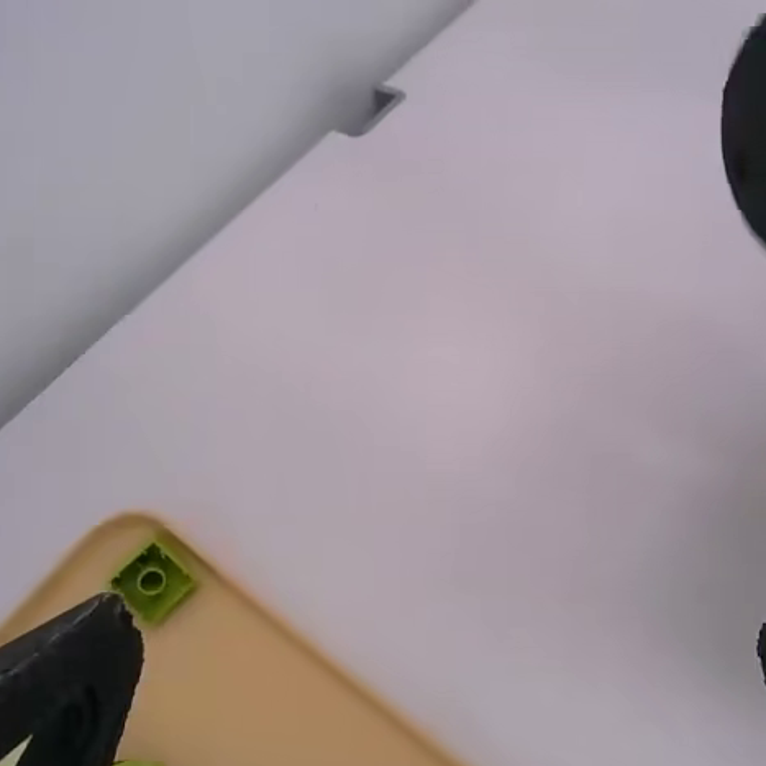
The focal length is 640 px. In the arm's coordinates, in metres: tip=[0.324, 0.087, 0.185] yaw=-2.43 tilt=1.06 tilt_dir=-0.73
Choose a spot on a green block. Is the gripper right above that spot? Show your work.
Green block: pixel (151, 583)
Going straight down, the gripper lands at: (556, 756)
Gap right in the image ≈ -0.200 m
Gap up in the image ≈ 0.082 m
Image right, in the arm's axes = (cos(yaw), sin(yaw)) = (cos(-2.43), sin(-2.43)) = (-0.757, -0.653)
Image up, in the arm's axes = (-sin(yaw), cos(yaw)) = (0.653, -0.757)
Move = gap right · image right + gap up · image up = -0.200 · (-0.757, -0.653) + 0.082 · (0.653, -0.757) = (0.205, 0.069) m
Target = tip + move = (0.324, 0.087) + (0.205, 0.069) = (0.529, 0.156) m
Distance to move = √(0.205² + 0.069²) = 0.216 m
Lined up (within 0.02 m)? 0.216 ≥ 0.02, so no
